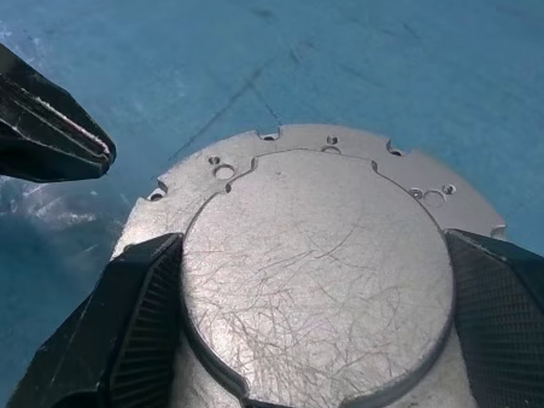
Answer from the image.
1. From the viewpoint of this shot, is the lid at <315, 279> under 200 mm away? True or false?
True.
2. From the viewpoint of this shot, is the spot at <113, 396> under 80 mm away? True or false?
True.
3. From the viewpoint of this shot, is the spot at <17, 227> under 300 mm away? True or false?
True.
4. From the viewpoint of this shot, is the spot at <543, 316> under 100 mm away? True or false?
True.
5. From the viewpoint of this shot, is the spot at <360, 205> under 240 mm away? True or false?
True.
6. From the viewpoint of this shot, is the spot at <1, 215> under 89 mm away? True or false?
False.
